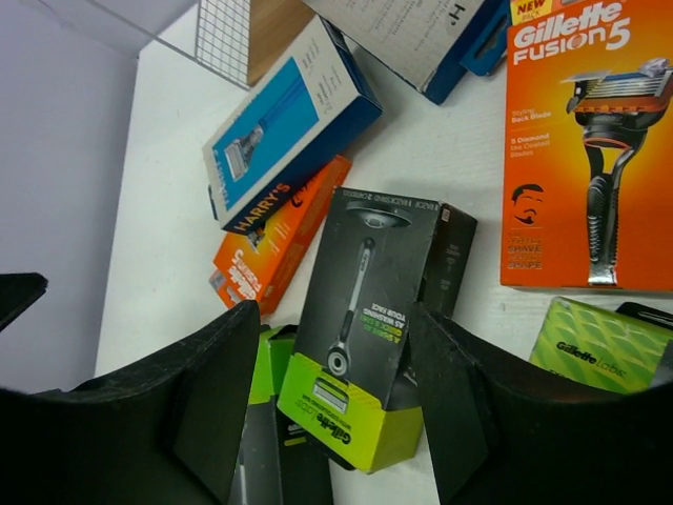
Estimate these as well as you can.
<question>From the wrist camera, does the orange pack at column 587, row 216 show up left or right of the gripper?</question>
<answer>right</answer>
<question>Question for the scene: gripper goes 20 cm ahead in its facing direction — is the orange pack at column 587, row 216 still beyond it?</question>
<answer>no</answer>
